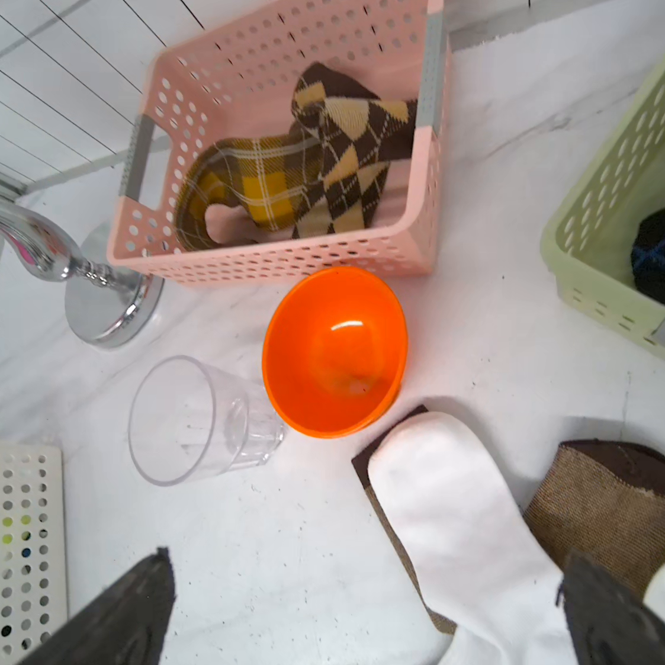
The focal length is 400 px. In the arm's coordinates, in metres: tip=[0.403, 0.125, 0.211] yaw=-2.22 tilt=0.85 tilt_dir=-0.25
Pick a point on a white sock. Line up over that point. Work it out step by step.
White sock: pixel (455, 507)
Spot straight below the gripper: (482, 523)
Error right in the picture ≈ -0.018 m
Error up in the picture ≈ 0.007 m
Picture right, in the arm's axes = (cos(yaw), sin(yaw)) = (cos(-2.22), sin(-2.22)) = (-0.605, -0.797)
Picture up, in the arm's axes = (-sin(yaw), cos(yaw)) = (0.797, -0.605)
Move = error right · picture right + error up · picture up = -0.018 · (-0.605, -0.797) + 0.007 · (0.797, -0.605) = (0.016, 0.010) m
New position = tip + move = (0.403, 0.125) + (0.016, 0.010) = (0.419, 0.135) m
Distance to move = √(0.016² + 0.010²) = 0.019 m
Lined up to begin with (within 0.02 m)? 0.019 < 0.02, so yes
